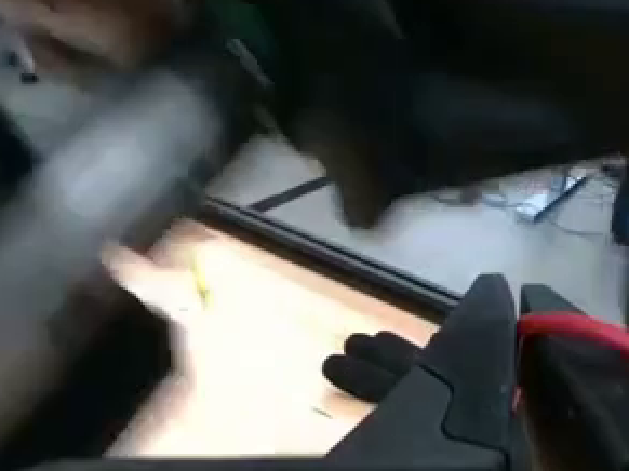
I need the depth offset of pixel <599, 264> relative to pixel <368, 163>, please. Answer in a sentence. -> Subtracting the depth of pixel <368, 163> from that of pixel <599, 264> gives 2.151 m.
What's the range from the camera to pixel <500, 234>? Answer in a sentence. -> Pixel <500, 234> is at a depth of 2.418 m.
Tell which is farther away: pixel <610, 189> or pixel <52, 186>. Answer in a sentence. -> In terms of distance to the camera, between pixel <610, 189> and pixel <52, 186> the larger belongs to pixel <610, 189>.
